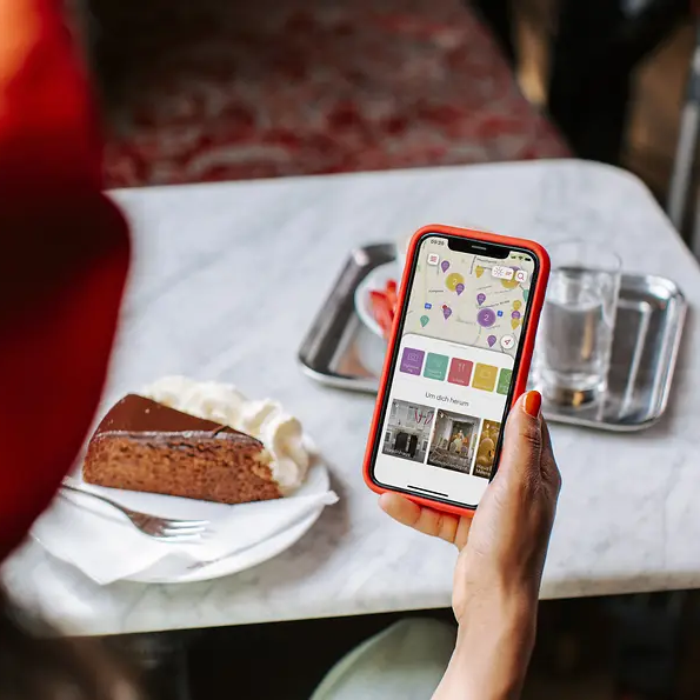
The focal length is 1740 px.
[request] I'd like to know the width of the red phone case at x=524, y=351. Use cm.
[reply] 7.9 centimetres
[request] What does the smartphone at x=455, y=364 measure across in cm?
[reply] 7.7 centimetres
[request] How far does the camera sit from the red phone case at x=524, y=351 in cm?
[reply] 95.8 centimetres
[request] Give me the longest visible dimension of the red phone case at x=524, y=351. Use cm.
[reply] 15.5 centimetres
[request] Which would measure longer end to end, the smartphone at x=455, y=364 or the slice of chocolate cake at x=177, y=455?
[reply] The smartphone
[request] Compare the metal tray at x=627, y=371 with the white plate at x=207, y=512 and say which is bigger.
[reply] The metal tray
